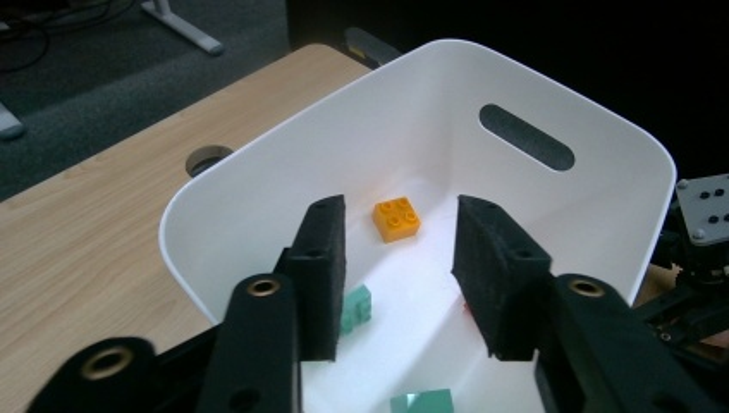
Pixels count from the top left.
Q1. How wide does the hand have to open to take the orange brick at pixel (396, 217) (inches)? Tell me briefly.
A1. The orange brick at pixel (396, 217) is roughly 1.5 in across.

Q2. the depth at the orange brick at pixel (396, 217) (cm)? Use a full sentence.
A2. Relative to the camera, the orange brick at pixel (396, 217) sits at a depth of 32.4 cm.

